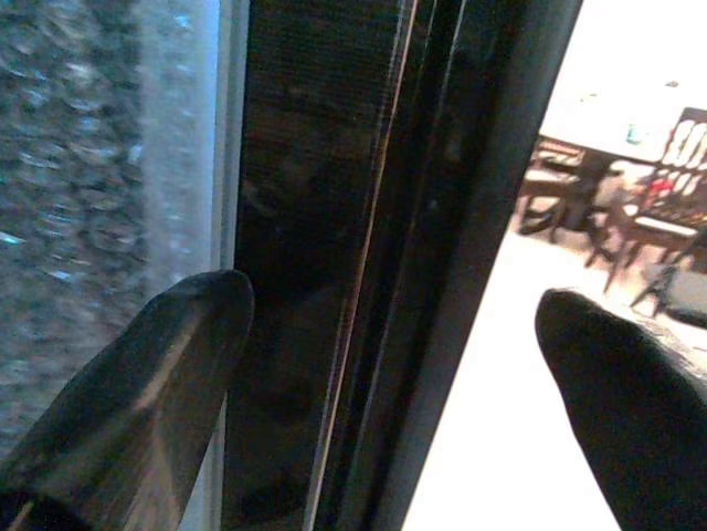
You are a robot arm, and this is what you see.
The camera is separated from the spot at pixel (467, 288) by 4.3 in.
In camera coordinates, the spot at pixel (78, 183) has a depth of 3.7 in.
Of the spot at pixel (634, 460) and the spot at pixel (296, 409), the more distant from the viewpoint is the spot at pixel (296, 409).
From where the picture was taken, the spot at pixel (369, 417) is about 5.1 in away.
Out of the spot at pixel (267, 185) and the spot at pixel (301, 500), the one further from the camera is the spot at pixel (301, 500).
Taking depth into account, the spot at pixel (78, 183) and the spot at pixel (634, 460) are 4.6 in apart.
